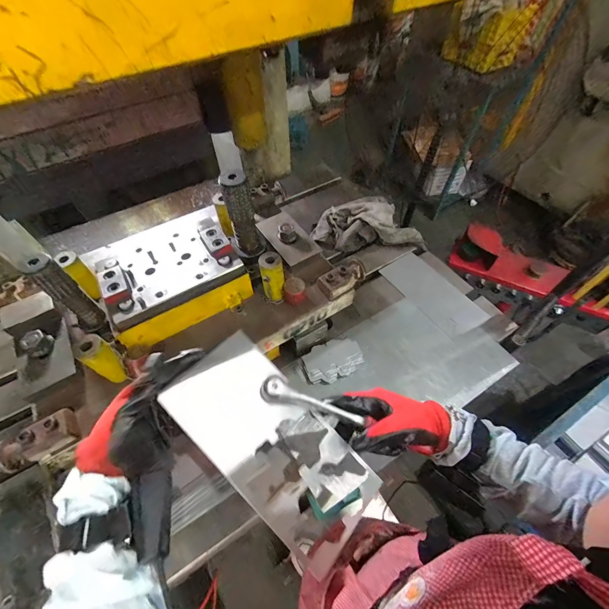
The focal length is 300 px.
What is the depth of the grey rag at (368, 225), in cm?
84.1
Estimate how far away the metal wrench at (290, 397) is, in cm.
36.6
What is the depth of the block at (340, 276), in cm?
58.6
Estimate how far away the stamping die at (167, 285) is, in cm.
56.6
